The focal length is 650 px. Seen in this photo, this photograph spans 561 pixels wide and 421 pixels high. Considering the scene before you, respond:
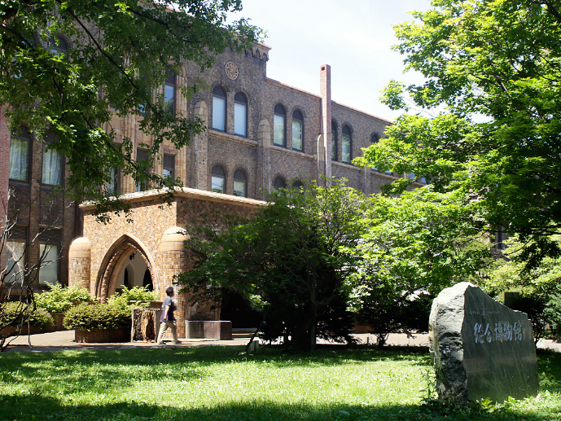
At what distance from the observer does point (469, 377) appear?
7.03 m

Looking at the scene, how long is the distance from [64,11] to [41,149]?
12.3 meters

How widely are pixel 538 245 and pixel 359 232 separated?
13.0ft

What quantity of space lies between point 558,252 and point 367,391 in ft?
28.5

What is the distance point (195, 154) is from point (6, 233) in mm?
21483

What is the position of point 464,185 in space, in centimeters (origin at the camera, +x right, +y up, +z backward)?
(353, 49, -1271)

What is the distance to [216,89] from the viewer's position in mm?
31630

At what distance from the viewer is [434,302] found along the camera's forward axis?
7.34m

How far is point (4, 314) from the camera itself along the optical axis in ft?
28.4

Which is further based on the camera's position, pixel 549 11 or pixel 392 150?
pixel 392 150

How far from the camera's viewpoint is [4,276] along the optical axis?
750cm

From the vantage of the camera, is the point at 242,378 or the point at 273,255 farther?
the point at 273,255

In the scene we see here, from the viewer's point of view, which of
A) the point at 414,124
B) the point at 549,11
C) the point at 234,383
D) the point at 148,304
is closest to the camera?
the point at 234,383

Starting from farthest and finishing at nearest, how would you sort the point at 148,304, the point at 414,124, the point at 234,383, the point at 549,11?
1. the point at 148,304
2. the point at 414,124
3. the point at 549,11
4. the point at 234,383

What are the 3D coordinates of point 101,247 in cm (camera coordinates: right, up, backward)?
(-637, -133, -2280)

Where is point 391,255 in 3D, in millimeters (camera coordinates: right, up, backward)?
(2291, -930, -13625)

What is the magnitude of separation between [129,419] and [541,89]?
9139 millimetres

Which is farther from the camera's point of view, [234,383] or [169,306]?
[169,306]

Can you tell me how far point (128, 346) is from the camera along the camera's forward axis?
16.6 meters

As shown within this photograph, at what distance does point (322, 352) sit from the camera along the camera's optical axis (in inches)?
622

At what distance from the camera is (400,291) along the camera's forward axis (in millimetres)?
15309

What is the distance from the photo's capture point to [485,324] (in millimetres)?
7540

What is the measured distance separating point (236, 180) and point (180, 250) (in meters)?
13.1
